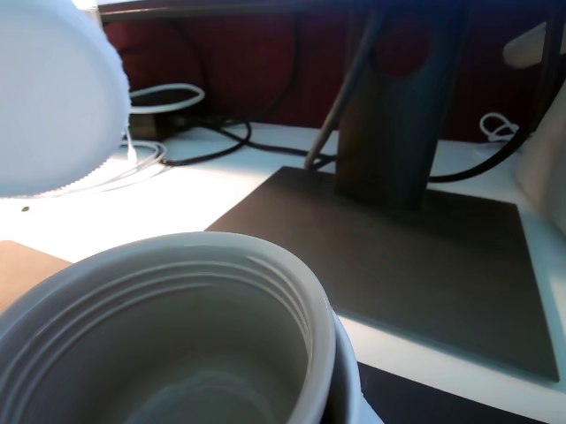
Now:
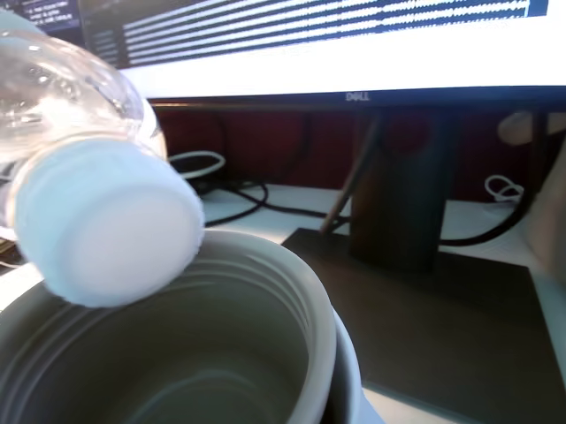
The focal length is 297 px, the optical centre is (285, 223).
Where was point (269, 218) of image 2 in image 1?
[252, 157]
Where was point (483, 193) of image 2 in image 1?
[477, 133]
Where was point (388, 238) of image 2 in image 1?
[377, 173]
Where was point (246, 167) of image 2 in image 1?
[227, 103]
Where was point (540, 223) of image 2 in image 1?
[534, 160]
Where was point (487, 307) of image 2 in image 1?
[473, 243]
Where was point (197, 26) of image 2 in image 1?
out of view
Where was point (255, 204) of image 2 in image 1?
[237, 142]
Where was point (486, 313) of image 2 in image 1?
[472, 248]
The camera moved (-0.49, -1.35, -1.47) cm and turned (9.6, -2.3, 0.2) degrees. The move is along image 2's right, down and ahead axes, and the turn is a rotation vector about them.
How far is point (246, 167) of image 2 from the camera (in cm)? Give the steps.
Same point in image 1: (227, 103)
Lens distortion: small
Corrected for the turn = (227, 103) rotated by (-9.6, 2.3, -0.2) degrees = (242, 158)
Shift in y = 158 - 167 = -9 px, too small to triangulate
Depth by eye ~ 54.6 cm
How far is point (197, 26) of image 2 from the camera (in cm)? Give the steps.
Same point in image 1: out of view, so can't triangulate
Depth by eye ~ 20.7 cm
